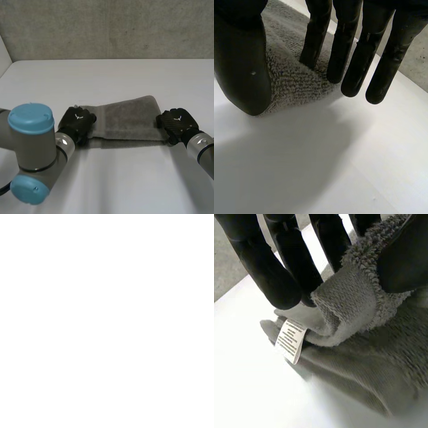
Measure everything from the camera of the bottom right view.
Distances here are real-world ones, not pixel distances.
how far away is the spot at (233, 276) from the spot at (215, 262)
5.3 centimeters
how far away is the spot at (219, 294) from the spot at (216, 283)
2.7 centimeters
what depth is the spot at (216, 283) at
63.0 centimeters
I want to know how far the spot at (233, 276) is from the camera.
64.3 centimeters
